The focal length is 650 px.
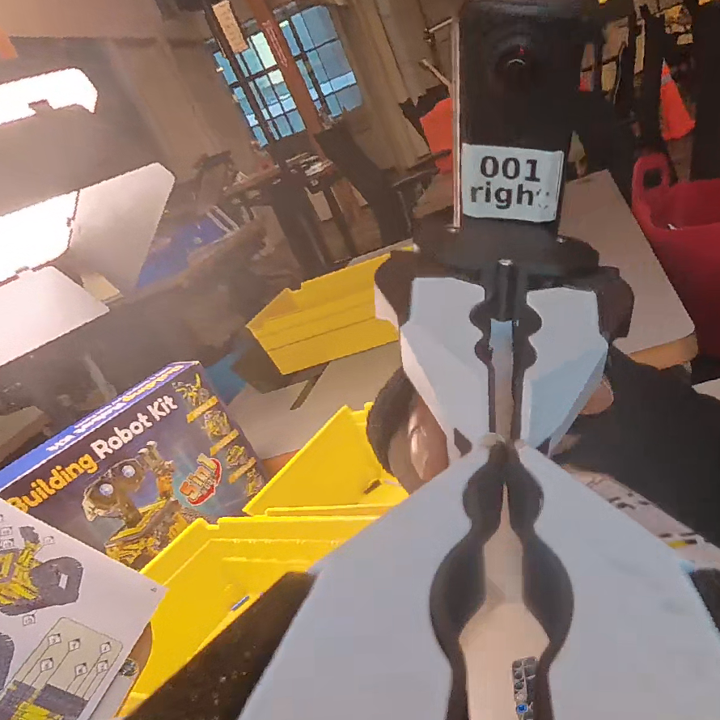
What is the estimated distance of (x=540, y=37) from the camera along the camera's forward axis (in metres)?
0.239

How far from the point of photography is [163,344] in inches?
33.87

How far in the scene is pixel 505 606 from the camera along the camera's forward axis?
540 mm

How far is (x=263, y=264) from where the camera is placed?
14.613 ft

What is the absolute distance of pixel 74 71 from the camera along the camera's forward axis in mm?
646

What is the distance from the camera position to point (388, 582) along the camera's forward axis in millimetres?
91

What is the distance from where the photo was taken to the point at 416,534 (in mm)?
101

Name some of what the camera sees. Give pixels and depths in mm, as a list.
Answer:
- blue kit box [142,480]: 777 mm
